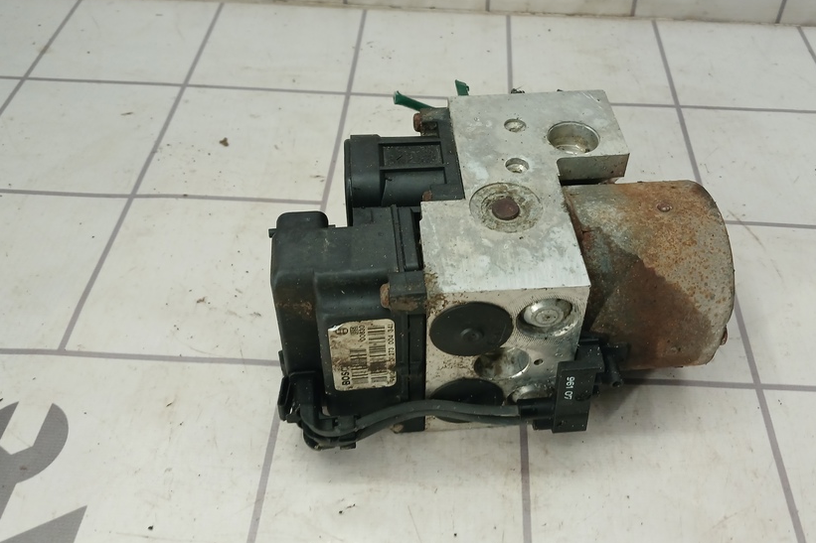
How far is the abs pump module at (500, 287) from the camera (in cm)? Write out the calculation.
Opposite edges: (270, 265), (733, 265)
True size ~ 19.2 cm
Size in pixels = 733 - 270 = 463 px
Focal length ~ 790 px
Depth = focal length * true size / size in pixels = 790 * 19.2 / 463 = 32.8 cm
